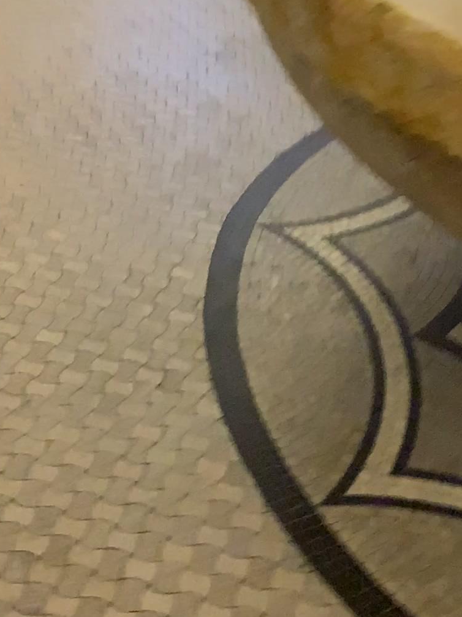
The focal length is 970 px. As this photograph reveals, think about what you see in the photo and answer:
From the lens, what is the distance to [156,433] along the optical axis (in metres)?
1.50

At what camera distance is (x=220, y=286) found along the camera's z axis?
1776 millimetres

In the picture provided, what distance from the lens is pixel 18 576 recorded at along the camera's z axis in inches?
51.8

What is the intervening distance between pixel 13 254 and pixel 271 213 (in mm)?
509

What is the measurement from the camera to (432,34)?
80 cm

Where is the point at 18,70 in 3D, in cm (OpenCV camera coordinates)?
(-52, -58, 241)

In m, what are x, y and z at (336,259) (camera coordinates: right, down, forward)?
(0.20, -0.09, 1.85)

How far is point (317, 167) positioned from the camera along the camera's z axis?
6.78 ft

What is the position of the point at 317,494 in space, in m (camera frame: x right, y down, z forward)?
(0.13, 0.27, 1.41)

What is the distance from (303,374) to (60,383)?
397 mm

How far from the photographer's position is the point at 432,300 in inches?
69.2

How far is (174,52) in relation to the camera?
8.17 feet

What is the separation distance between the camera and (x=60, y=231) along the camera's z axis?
190cm

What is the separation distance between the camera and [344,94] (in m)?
0.98
